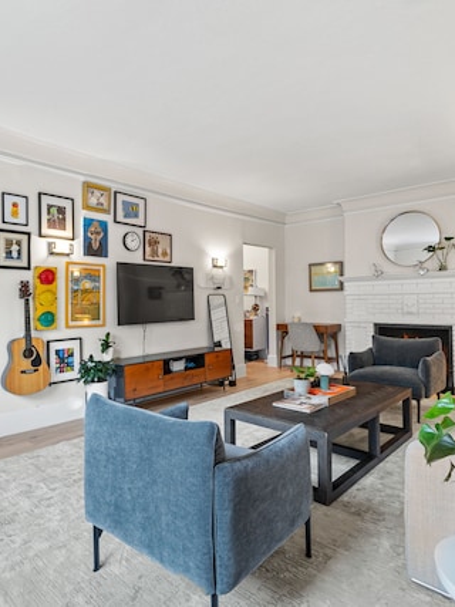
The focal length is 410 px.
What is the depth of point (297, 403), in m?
2.78
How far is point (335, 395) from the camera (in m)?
3.04
